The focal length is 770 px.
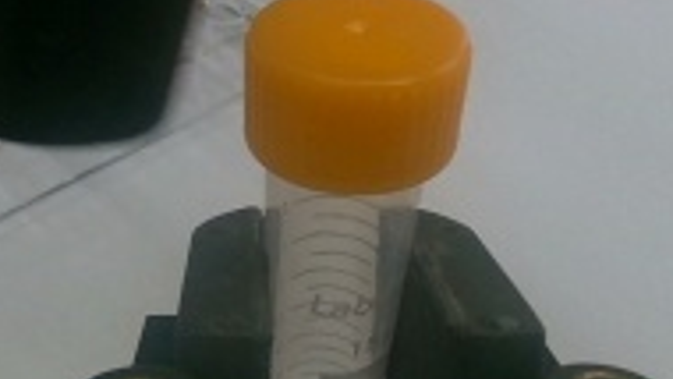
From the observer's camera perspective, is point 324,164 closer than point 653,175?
Yes

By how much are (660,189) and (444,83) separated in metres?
0.240

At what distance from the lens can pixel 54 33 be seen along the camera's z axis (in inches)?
1.86

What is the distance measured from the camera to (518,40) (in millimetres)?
345

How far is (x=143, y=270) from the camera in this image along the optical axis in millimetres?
227

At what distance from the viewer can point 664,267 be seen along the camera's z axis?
25.0 centimetres

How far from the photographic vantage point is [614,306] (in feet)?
0.775

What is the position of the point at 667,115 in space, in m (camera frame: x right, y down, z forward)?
(0.127, -0.028, 0.314)

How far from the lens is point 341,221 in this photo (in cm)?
7.0

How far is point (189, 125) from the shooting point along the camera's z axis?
28.1 cm

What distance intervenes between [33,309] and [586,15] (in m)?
0.273

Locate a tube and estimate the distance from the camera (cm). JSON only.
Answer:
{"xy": [341, 302], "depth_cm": 7.6}

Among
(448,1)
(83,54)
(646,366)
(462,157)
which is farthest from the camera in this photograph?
(448,1)

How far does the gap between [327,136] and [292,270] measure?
18mm

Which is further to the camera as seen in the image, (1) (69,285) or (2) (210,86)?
(2) (210,86)

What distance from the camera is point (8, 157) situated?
253 mm

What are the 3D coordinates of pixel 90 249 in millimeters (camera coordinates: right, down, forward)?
(-76, 18, 231)

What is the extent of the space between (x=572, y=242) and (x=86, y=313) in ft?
0.505
